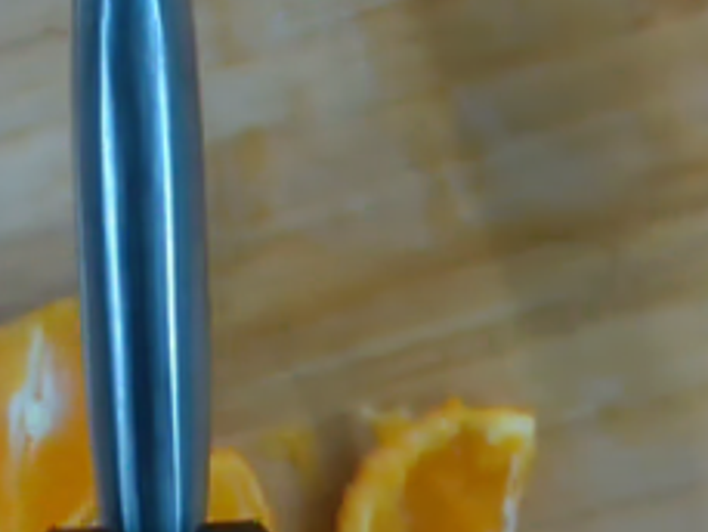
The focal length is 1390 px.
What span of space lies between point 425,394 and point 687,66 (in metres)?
0.095

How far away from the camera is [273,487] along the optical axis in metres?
0.332

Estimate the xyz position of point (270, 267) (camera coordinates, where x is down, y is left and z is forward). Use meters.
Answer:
(0.000, 0.019, 0.326)

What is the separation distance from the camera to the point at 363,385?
331 mm

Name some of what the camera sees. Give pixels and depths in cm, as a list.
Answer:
- knife (131, 193): 15.0 cm

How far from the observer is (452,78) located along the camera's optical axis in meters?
0.323

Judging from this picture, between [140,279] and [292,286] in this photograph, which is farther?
[292,286]

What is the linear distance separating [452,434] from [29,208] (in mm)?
109

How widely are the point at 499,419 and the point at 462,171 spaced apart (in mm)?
57

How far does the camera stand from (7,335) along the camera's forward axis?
0.286m

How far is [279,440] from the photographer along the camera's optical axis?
331mm

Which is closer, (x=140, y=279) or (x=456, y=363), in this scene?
(x=140, y=279)

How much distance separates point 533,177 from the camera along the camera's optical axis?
0.327 meters

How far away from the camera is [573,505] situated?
13.28 inches

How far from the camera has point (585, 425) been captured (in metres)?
0.335

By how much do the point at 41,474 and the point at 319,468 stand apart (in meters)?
0.070

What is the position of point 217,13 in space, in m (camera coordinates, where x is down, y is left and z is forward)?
(-0.058, 0.031, 0.317)

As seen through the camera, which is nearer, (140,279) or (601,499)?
(140,279)
